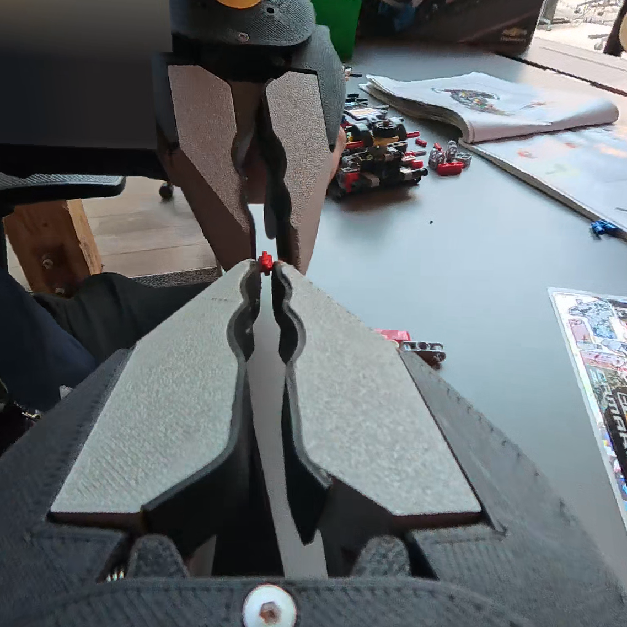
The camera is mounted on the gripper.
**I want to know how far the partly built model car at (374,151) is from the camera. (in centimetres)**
~38.3 cm

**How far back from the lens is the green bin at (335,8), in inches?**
~30.3 in

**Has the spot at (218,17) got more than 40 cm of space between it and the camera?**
nope

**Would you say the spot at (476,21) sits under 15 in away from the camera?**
nope

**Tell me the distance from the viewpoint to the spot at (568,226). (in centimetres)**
~36.2 cm

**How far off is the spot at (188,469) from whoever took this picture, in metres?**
~0.069 m

